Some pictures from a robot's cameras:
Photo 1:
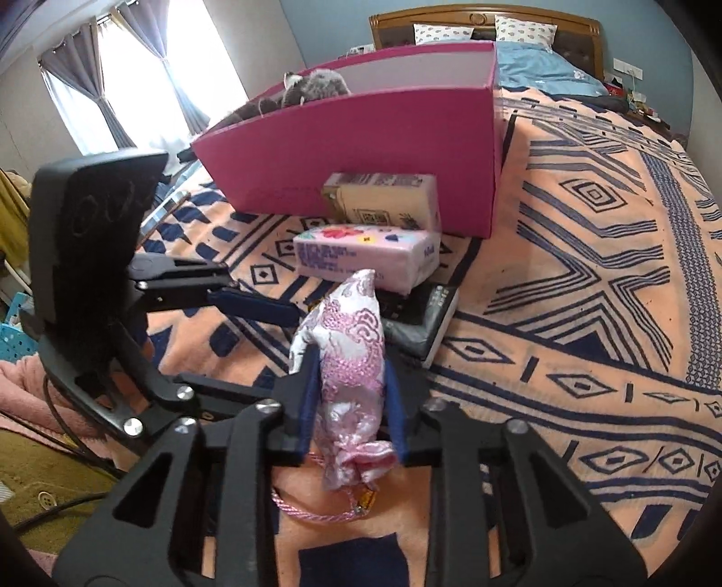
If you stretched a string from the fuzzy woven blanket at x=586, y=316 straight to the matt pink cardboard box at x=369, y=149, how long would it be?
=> I'd say 16.9 centimetres.
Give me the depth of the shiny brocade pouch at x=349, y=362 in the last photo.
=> The camera is 10.1 centimetres from the shiny brocade pouch at x=349, y=362 in the last photo.
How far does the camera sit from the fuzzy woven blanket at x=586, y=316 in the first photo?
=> About 11.8 centimetres from the camera.
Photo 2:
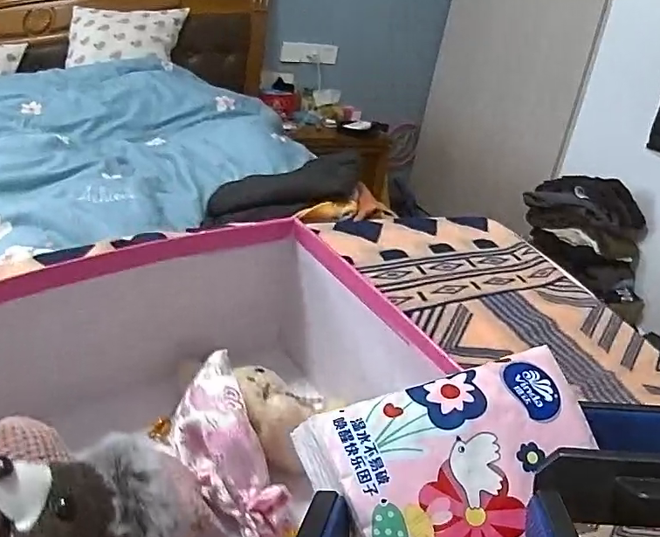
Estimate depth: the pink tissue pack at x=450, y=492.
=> That's 11.5 centimetres.
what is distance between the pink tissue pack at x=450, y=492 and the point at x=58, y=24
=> ~204.5 centimetres
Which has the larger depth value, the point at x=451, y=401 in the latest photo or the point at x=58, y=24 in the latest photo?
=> I'd go with the point at x=58, y=24 in the latest photo.
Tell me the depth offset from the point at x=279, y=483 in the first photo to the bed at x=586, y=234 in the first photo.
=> It's 3.1 centimetres farther away.
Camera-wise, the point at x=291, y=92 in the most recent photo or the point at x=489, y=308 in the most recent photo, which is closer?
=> The point at x=489, y=308 in the most recent photo is closest.
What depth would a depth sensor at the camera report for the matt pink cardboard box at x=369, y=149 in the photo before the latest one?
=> Close to 16.1 centimetres.
